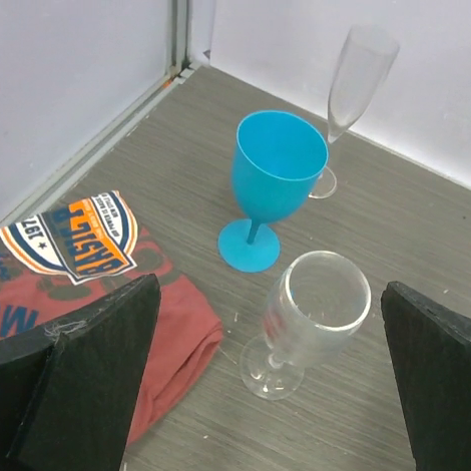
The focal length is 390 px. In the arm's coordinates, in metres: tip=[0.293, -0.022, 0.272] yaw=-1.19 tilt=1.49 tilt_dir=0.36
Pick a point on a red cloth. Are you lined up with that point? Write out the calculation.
Red cloth: pixel (40, 268)
Where the gripper would land if it went straight down: (207, 419)
Gap right in the image ≈ -0.171 m
Gap up in the image ≈ 0.115 m
Image right, in the arm's axes = (cos(yaw), sin(yaw)) = (cos(-1.19), sin(-1.19)) = (0.372, -0.928)
Image up, in the arm's axes = (-sin(yaw), cos(yaw)) = (0.928, 0.372)
Move = gap right * image right + gap up * image up = -0.171 * (0.372, -0.928) + 0.115 * (0.928, 0.372) = (0.043, 0.201) m
Target = tip + move = (0.293, -0.022) + (0.043, 0.201) = (0.336, 0.179) m
Distance to move = sqrt(0.043^2 + 0.201^2) = 0.206 m
Lined up (within 0.02 m)? 0.206 >= 0.02, so no
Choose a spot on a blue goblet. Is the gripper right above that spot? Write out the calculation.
Blue goblet: pixel (281, 155)
Where the gripper would land if it went straight down: (207, 419)
Gap right in the image ≈ 0.038 m
Gap up in the image ≈ 0.221 m
Image right, in the arm's axes = (cos(yaw), sin(yaw)) = (cos(-1.19), sin(-1.19)) = (0.372, -0.928)
Image up, in the arm's axes = (-sin(yaw), cos(yaw)) = (0.928, 0.372)
Move = gap right * image right + gap up * image up = 0.038 * (0.372, -0.928) + 0.221 * (0.928, 0.372) = (0.219, 0.047) m
Target = tip + move = (0.293, -0.022) + (0.219, 0.047) = (0.512, 0.025) m
Distance to move = sqrt(0.219^2 + 0.047^2) = 0.224 m
Lined up (within 0.02 m)? 0.224 >= 0.02, so no
